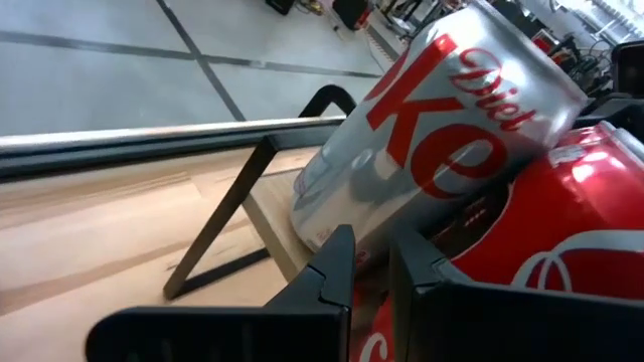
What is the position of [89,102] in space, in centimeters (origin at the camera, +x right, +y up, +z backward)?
(-97.5, 33.9, -133.8)

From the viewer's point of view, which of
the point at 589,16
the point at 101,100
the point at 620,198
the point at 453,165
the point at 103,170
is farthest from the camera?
the point at 589,16

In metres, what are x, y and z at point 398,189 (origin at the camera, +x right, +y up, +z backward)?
(0.029, -0.002, -0.126)

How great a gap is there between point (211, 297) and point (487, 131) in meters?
0.26

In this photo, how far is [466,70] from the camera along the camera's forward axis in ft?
0.34

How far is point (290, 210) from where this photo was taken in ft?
0.56

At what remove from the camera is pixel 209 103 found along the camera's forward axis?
177.5cm

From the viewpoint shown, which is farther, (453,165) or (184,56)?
(184,56)

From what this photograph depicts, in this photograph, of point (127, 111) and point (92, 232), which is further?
point (127, 111)

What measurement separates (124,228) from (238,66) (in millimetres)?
2106

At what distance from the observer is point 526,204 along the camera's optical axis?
3.78 inches

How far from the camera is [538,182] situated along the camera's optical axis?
0.313 feet

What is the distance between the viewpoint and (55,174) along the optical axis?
26.3 cm

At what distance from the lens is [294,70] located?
2.59 meters

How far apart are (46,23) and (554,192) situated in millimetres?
2040

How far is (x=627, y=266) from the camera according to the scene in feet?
0.27

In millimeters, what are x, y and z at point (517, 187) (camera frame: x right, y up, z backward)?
(61, -1, -102)

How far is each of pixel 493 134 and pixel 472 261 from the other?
42 mm

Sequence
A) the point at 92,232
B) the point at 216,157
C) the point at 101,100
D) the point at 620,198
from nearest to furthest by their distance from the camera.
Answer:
the point at 620,198 < the point at 92,232 < the point at 216,157 < the point at 101,100

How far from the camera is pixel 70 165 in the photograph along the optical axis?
0.27m

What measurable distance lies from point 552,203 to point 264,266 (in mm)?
275

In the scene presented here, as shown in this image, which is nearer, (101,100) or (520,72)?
(520,72)

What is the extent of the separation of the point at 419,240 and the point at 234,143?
13.42 inches
